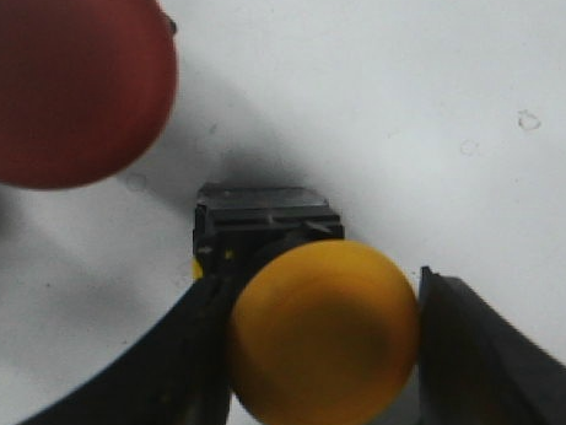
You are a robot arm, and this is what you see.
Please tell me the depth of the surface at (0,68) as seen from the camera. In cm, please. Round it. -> 9 centimeters
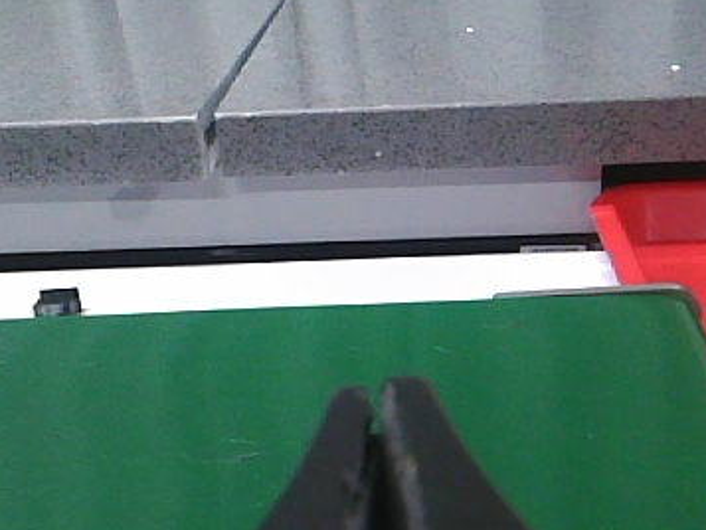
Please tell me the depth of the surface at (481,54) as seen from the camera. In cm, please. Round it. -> 61 centimeters
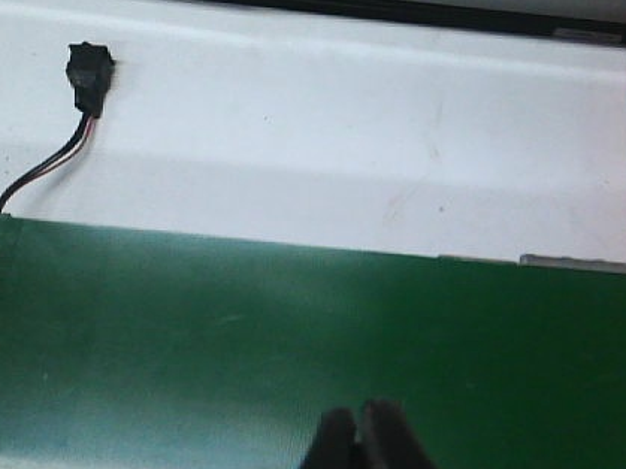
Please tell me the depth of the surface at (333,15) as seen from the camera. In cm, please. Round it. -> 43 centimeters
